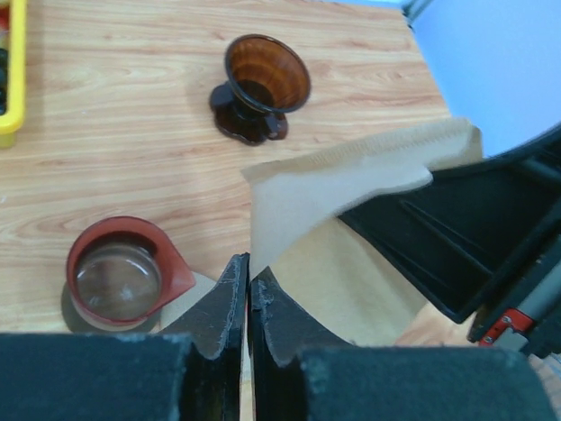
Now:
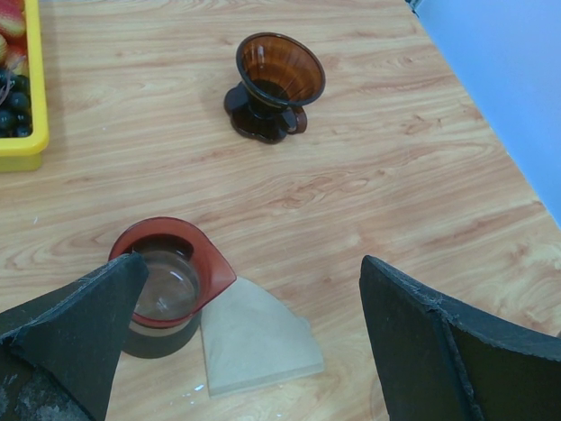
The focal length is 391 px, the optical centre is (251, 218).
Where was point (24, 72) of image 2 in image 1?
[5, 46]
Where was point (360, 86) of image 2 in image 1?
[347, 96]
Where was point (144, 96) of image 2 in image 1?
[129, 83]
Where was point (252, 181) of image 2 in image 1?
[228, 181]
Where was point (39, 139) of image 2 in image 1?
[13, 119]
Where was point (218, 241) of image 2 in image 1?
[187, 238]
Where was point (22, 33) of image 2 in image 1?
[6, 5]
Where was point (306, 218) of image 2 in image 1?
hidden
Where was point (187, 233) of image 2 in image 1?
[152, 234]
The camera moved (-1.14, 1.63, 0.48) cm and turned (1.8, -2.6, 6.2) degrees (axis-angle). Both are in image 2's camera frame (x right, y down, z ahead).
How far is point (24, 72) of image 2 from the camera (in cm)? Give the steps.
Same point in image 1: (5, 46)
Lens distortion: small
Without the rotation = (5, 46) rotated by (-1.8, 2.6, -6.2) degrees = (16, 90)
Shift in y = 90 - 72 = 18 px
Pixels from centre = 90 - 218 = -128 px
Depth = (focal length * move down - pixels from centre * move ahead) / shift = (391 * 1.63 - (-128) * 0.48) / 18 = (637.33 - (-61.44)) / 18 = 698.77 / 18 = 38.8 cm
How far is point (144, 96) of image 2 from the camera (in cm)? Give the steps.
Same point in image 1: (129, 83)
Lens distortion: small
Without the rotation = (129, 83) rotated by (-1.8, 2.6, -6.2) degrees = (136, 111)
Shift in y = 111 - 96 = 15 px
Pixels from centre = 111 - 218 = -107 px
Depth = (focal length * move down - pixels from centre * move ahead) / shift = (391 * 1.63 - (-107) * 0.48) / 15 = (637.33 - (-51.36)) / 15 = 688.69 / 15 = 45.9 cm
